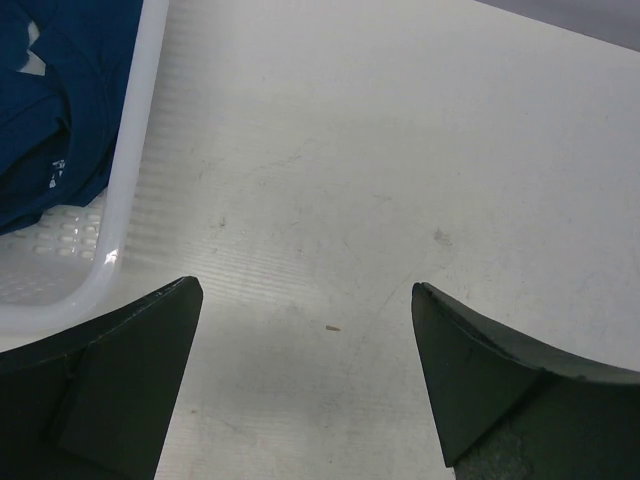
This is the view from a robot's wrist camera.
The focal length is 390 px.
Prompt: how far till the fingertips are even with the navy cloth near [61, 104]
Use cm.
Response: 15.1 centimeters

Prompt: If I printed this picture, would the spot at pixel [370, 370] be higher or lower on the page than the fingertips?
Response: lower

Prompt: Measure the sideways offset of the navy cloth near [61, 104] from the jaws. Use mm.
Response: left: 168 millimeters

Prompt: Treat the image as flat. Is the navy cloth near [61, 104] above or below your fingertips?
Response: above

